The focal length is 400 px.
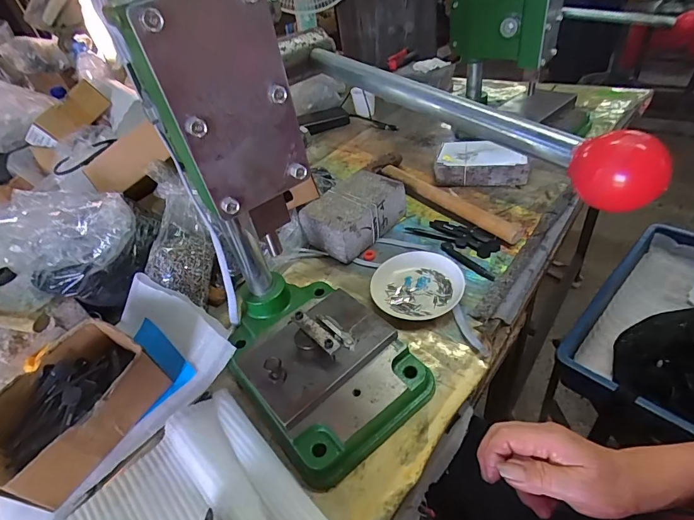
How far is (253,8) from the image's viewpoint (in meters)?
0.220

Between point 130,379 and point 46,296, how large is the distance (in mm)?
196

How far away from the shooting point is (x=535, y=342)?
95.0cm

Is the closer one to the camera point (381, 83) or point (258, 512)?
point (381, 83)

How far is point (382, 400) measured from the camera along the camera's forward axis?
15.15 inches

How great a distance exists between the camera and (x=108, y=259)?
51.9cm

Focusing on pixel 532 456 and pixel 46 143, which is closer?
pixel 532 456

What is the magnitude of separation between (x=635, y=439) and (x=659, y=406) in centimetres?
11.7

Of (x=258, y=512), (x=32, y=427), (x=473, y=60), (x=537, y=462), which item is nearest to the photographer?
(x=537, y=462)

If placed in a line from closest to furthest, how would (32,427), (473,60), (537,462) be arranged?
1. (537,462)
2. (32,427)
3. (473,60)

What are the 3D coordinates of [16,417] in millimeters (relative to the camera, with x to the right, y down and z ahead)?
(-357, 170, 431)

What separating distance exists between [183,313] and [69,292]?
0.482ft

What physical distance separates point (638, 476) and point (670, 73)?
1.853 meters

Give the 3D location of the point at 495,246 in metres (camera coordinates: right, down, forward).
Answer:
(0.208, -0.019, 0.559)

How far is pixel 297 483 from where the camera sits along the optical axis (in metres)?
0.369

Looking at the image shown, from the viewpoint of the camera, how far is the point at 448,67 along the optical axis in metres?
0.931

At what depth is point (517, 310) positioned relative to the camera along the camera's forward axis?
0.497m

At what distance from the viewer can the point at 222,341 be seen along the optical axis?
0.468m

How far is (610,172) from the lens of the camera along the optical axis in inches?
6.59

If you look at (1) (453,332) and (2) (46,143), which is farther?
(2) (46,143)

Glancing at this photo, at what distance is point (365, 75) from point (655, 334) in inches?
24.01

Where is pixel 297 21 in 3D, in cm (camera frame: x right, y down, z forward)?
(-15.9, -77.2, 128.8)

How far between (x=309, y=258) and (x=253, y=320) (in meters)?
0.156
